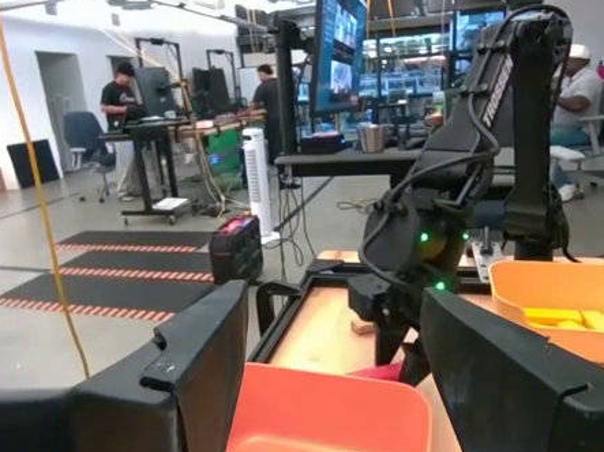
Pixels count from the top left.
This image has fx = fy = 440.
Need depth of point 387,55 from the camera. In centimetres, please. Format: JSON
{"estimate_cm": 489}

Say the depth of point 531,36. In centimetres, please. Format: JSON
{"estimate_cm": 52}

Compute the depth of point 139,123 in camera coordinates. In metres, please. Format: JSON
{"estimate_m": 3.96}

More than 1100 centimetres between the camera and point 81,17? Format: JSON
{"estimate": false}

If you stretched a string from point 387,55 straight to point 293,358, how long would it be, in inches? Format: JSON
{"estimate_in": 192}

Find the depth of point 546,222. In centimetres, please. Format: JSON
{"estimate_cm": 65}

